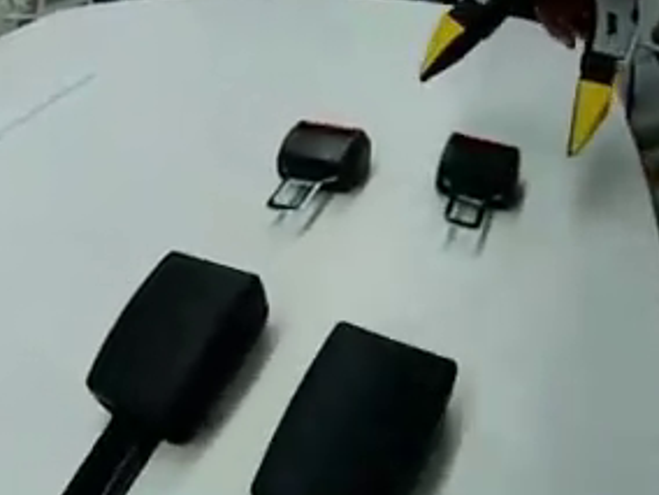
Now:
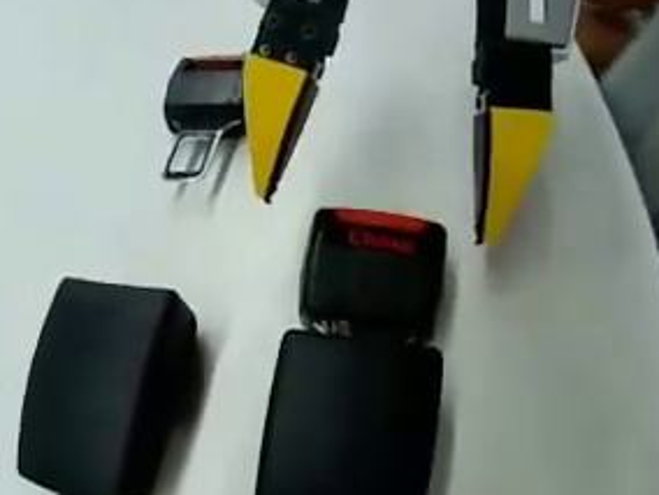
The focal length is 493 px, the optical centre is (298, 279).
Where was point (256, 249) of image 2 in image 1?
[330, 270]
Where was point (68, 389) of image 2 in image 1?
[151, 328]
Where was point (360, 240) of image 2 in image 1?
moved
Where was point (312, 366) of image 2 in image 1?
[348, 354]
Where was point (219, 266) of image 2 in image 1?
[296, 279]
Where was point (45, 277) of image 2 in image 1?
[148, 260]
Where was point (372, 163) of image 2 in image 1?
[439, 227]
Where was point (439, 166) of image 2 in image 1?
[496, 238]
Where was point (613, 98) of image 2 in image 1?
out of view
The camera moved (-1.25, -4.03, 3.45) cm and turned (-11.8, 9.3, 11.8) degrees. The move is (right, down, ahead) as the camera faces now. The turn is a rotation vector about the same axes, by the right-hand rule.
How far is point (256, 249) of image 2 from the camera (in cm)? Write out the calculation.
Same point in image 1: (330, 270)
Lens distortion: small
With the camera's turn undone = (330, 270) rotated by (11.8, -9.3, -11.8) degrees = (237, 169)
Disparity in y = 169 - 249 = -80 px
Pixels from centre = 169 - 279 = -110 px
Depth = (focal length * move down - pixels from centre * move ahead) / disparity = (493 * (-4.03) - (-110) * 3.45) / (-80) = (-1986.79 - (-379.5)) / (-80) = -1607.29 / (-80) = 20.1 cm
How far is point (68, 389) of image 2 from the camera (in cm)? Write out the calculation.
Same point in image 1: (151, 328)
Lens distortion: too large to triangulate
Depth by eye ≈ 14.8 cm
